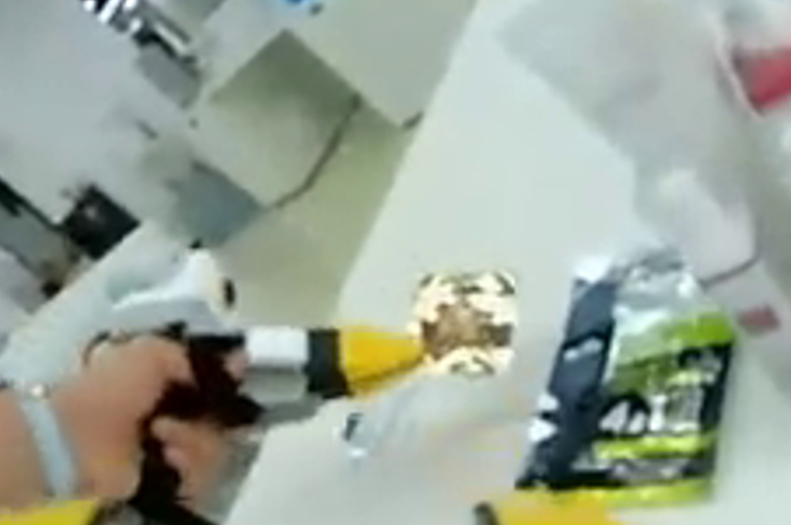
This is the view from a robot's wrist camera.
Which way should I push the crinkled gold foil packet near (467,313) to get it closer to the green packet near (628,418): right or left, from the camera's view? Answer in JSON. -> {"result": "right"}
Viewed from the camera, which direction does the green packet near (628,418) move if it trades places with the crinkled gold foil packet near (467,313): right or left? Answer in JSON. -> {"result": "left"}
